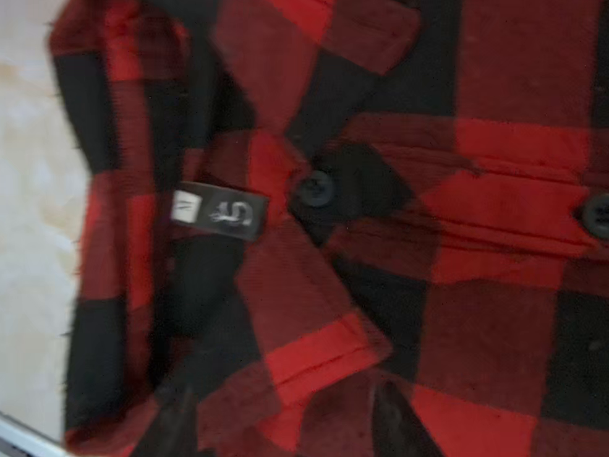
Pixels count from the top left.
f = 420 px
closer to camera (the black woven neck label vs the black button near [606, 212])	black button
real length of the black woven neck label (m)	0.04
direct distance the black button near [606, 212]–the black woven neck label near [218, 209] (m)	0.13
